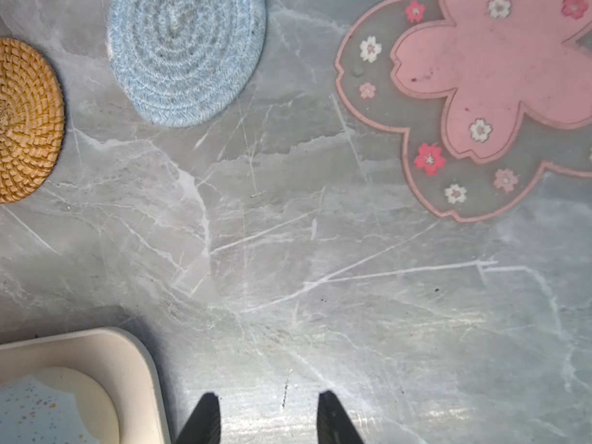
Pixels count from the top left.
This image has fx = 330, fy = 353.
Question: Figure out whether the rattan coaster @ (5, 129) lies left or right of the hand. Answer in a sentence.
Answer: In the photo, the rattan coaster @ (5, 129) is found to the left of the gripper.

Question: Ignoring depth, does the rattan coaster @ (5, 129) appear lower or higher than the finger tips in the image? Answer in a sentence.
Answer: The rattan coaster @ (5, 129) is higher in the image.

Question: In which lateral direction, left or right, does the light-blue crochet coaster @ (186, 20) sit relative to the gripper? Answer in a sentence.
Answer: Relative to the gripper, the light-blue crochet coaster @ (186, 20) is on the left.

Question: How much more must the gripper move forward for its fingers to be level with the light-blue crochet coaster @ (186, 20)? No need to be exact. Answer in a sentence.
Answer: The remaining forward travel before the fingers are even with the light-blue crochet coaster @ (186, 20) is 7 inches.

